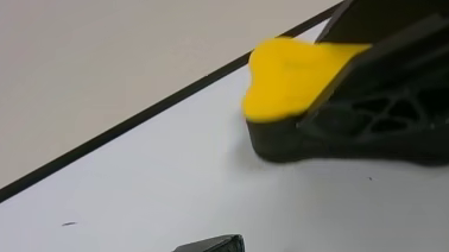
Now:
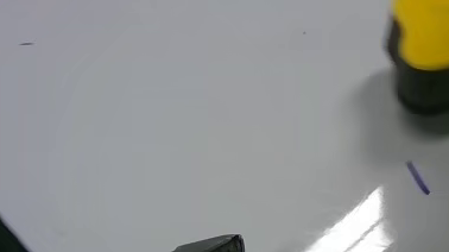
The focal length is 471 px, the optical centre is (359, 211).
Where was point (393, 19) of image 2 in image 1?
moved
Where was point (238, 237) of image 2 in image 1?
on the gripper
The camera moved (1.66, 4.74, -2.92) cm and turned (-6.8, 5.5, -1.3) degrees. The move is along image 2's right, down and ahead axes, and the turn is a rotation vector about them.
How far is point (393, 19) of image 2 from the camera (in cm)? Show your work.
Match in image 1: it moved, so can't triangulate
Depth by eye ≈ 13.7 cm
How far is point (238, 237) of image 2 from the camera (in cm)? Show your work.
Match in image 1: it moves with the camera, so can't triangulate
Depth by eye ≈ 10.4 cm
